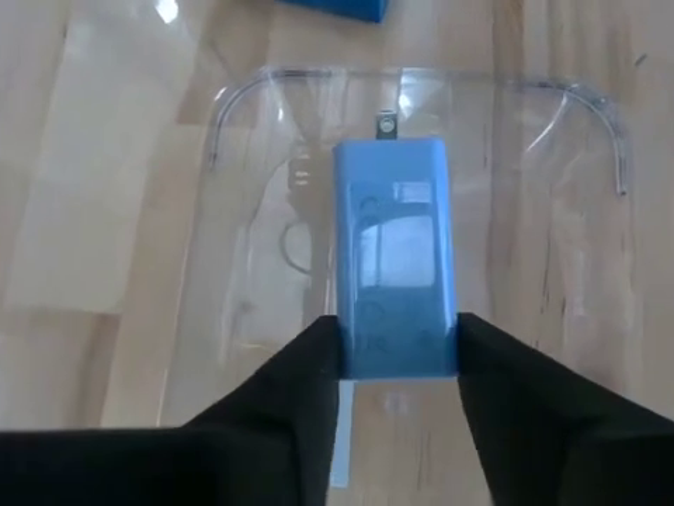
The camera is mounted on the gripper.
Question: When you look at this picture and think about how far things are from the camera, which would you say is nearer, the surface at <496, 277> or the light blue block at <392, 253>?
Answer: Closer: the light blue block at <392, 253>

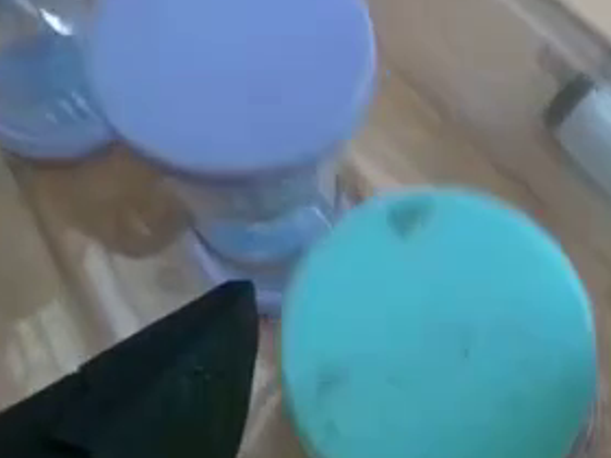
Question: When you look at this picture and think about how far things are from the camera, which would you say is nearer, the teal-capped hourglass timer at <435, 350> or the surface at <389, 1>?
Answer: Closer: the teal-capped hourglass timer at <435, 350>

